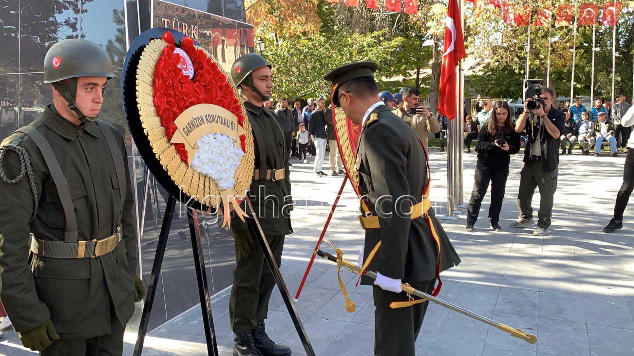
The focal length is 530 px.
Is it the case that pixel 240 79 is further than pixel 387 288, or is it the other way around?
pixel 240 79

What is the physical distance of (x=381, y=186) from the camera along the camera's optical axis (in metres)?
2.64

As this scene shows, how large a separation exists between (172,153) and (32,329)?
106cm

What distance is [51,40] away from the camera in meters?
3.68

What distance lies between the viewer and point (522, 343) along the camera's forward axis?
390 centimetres

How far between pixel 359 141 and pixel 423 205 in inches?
19.3

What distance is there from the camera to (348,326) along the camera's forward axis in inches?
168

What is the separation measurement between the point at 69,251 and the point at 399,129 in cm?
166

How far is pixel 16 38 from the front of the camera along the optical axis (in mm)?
3627

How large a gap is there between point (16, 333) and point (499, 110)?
20.2 ft

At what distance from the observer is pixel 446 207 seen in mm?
8625

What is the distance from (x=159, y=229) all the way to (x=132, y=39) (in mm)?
1502

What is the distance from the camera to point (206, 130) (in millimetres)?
3098

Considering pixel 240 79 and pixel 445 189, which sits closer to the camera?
pixel 240 79

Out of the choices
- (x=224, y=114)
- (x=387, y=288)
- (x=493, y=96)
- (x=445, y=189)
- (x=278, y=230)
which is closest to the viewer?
(x=387, y=288)

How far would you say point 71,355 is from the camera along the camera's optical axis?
94.7 inches

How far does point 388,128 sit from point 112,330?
5.48 feet

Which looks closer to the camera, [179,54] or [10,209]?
[10,209]

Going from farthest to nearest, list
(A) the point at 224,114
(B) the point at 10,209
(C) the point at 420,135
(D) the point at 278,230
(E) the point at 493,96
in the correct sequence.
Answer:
(E) the point at 493,96
(C) the point at 420,135
(D) the point at 278,230
(A) the point at 224,114
(B) the point at 10,209

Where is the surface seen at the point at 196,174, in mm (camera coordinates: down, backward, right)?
(-22, -2980, -676)

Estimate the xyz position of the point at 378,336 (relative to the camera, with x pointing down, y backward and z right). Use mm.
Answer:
(841, -2824, 326)

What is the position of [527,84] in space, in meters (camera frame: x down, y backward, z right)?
(-1.34, -7.57, 3.00)

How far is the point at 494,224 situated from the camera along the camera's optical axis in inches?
294
